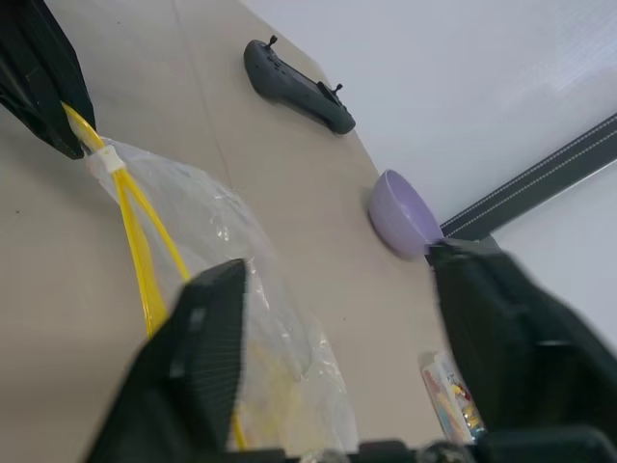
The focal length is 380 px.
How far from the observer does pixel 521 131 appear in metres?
0.721

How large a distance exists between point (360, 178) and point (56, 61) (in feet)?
1.467

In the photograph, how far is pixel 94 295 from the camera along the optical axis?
0.175m

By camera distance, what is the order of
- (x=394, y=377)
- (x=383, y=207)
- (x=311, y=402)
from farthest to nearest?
(x=383, y=207) → (x=394, y=377) → (x=311, y=402)

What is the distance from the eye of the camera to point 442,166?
2.515 feet

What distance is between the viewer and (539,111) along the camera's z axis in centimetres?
71.2

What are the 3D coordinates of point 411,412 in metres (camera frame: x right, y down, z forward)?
(0.091, 0.155, 0.323)

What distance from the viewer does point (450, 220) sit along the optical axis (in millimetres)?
745

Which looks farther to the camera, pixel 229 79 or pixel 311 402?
pixel 229 79

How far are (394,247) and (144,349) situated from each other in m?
0.415

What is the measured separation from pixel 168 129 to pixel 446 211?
2.047ft

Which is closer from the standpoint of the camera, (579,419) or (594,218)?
(579,419)

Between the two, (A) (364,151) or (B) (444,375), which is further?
(A) (364,151)

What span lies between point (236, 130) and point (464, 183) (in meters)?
0.554

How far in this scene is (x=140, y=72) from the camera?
29.4 cm

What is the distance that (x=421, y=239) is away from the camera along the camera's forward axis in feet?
1.444

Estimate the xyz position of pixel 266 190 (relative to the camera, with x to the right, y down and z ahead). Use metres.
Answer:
(-0.033, -0.036, 0.338)

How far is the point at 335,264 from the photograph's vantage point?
364mm

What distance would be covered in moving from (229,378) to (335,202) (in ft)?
1.221

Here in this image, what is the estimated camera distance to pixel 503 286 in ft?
0.231

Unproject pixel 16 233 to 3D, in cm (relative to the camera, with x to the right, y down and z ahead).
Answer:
(-12.5, 0.1, 16.4)

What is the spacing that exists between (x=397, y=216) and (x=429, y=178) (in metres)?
0.375

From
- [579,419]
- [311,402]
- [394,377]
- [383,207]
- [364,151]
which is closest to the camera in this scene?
[579,419]
